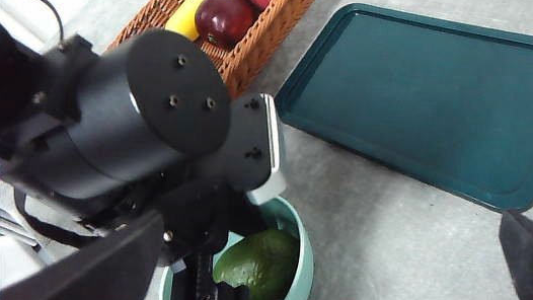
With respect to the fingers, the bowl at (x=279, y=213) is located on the left.
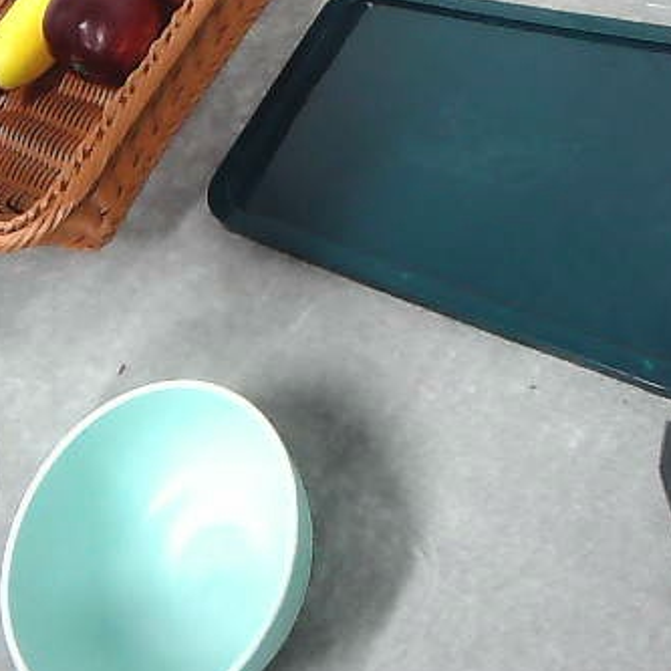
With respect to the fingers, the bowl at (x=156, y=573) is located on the left.
